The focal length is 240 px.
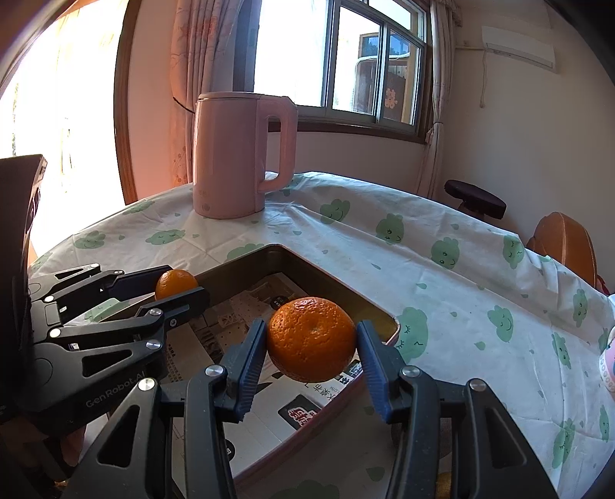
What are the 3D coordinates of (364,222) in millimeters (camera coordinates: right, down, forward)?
(85, -66, 363)

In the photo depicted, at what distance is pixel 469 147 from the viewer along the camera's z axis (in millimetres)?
1708

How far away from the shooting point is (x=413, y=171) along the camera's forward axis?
1.947 meters

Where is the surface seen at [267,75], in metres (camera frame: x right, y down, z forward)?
(-0.222, -0.991, 0.924)

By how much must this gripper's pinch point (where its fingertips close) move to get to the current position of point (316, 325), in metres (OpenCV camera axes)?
(0.002, -0.008, -0.021)

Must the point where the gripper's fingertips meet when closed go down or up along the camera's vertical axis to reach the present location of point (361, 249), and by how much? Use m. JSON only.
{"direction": "up", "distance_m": 0.057}

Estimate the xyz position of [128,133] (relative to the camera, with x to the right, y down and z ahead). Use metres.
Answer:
(-0.746, -0.540, 0.639)

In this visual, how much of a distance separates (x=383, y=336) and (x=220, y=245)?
0.240 m

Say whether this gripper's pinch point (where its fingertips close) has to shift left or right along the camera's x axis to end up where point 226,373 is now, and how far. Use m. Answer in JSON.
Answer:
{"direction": "left", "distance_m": 0.031}

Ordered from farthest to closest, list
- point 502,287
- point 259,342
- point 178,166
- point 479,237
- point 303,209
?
point 178,166 → point 303,209 → point 479,237 → point 502,287 → point 259,342

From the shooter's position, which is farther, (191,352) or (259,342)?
(191,352)

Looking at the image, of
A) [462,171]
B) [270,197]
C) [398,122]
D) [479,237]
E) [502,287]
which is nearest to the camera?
[502,287]

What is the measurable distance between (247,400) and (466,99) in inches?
105.85

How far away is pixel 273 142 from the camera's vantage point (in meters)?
1.091

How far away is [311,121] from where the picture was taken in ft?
3.764

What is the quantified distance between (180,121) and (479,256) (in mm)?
1033

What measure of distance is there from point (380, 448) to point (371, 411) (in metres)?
0.031

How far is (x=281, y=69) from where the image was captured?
3.107 ft

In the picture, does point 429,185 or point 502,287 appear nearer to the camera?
point 502,287

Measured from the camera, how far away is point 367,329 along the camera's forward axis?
10.6cm

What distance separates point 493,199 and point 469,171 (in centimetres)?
50.0

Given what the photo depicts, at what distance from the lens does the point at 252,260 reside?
0.737ft

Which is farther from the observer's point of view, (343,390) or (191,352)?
(191,352)

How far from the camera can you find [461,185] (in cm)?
166.6

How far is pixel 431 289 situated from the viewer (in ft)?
0.852

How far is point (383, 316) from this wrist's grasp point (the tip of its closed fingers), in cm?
6.6

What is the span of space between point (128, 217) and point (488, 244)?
599 millimetres
